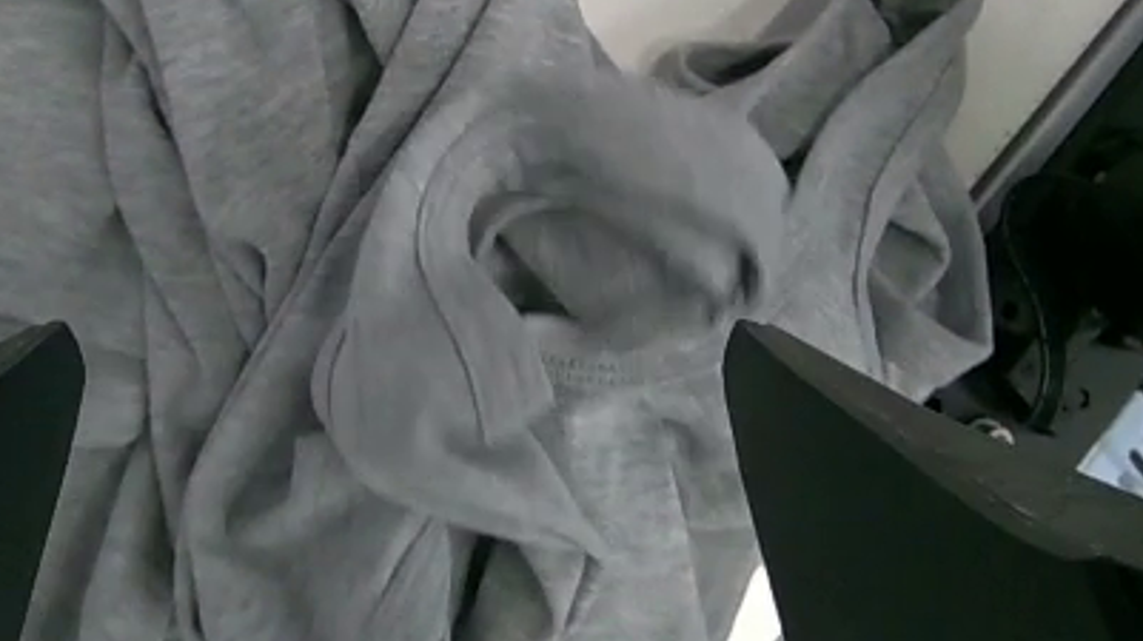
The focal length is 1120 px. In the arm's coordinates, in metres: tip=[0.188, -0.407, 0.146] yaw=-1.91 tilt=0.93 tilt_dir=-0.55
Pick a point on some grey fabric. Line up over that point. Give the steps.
Grey fabric: at (400, 272)
Going straight down, the gripper lands at: (287, 308)
Gap right in the image ~ 0.017 m
Gap up in the image ~ 0.008 m
Image right, in the arm's axes = (cos(yaw), sin(yaw)) = (cos(-1.91), sin(-1.91)) = (-0.333, -0.943)
Image up, in the arm's axes = (-sin(yaw), cos(yaw)) = (0.943, -0.333)
Move = gap right * image right + gap up * image up = 0.017 * (-0.333, -0.943) + 0.008 * (0.943, -0.333) = (0.002, -0.019) m
New position = tip + move = (0.188, -0.407) + (0.002, -0.019) = (0.190, -0.426) m
Distance to move = sqrt(0.002**2 + (-0.019)**2) = 0.019 m
Lined up to begin with (within 0.02 m)? 0.019 < 0.02, so yes
